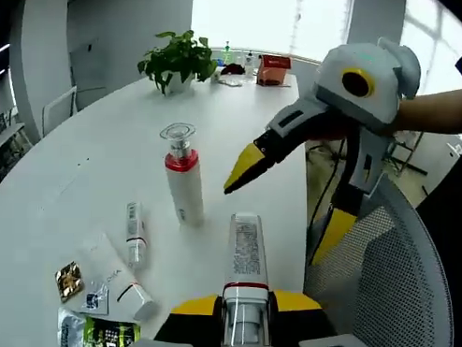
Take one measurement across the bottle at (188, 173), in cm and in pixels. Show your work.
Physical size ≈ 4.4 cm
Edge pixels: (167, 176), (200, 172)
Size in pixels = sqrt((200 - 167)^2 + (176 - 172)^2) = 33 px
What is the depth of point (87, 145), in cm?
49.6
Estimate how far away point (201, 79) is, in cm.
86.3
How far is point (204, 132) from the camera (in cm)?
55.7
